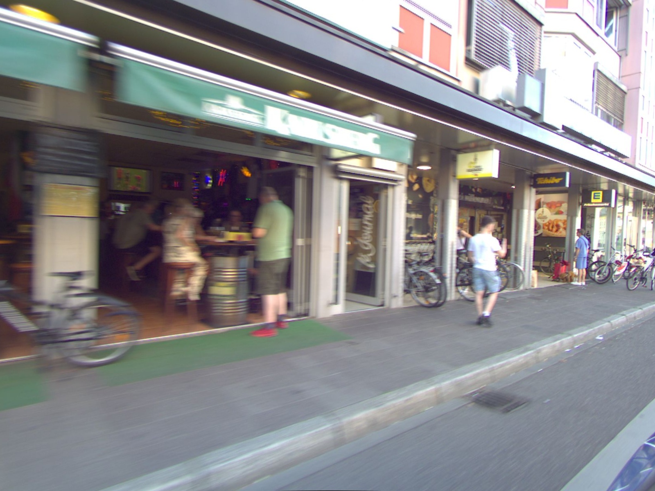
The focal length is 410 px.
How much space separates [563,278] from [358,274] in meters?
8.27

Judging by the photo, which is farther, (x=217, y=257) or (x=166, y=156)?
(x=166, y=156)

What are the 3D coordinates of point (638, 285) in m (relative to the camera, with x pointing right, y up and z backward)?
(9.06, -1.13, -11.80)

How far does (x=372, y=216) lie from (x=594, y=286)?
811 cm

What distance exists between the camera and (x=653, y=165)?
50.0 feet

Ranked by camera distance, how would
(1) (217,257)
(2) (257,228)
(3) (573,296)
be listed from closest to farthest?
(2) (257,228)
(1) (217,257)
(3) (573,296)

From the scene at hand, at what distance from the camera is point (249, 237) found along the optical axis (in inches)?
218

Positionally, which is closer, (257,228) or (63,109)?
(63,109)

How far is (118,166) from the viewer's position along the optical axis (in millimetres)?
11443

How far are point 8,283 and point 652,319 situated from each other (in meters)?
9.99

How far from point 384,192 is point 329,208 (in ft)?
3.34

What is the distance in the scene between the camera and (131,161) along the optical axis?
11.6 meters

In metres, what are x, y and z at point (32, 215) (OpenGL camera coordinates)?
(-5.73, 0.55, -7.92)

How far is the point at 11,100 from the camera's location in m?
3.77

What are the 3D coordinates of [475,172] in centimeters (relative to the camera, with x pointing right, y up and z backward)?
(287, 136, -786)

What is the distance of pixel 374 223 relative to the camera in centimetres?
760

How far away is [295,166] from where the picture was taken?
19.7 ft

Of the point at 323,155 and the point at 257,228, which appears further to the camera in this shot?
the point at 323,155

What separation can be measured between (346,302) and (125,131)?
4.56m

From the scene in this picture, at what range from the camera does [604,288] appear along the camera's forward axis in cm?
1136

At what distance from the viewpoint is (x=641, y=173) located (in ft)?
41.6

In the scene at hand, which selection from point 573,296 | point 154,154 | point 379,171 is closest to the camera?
point 379,171

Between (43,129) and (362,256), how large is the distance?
515cm
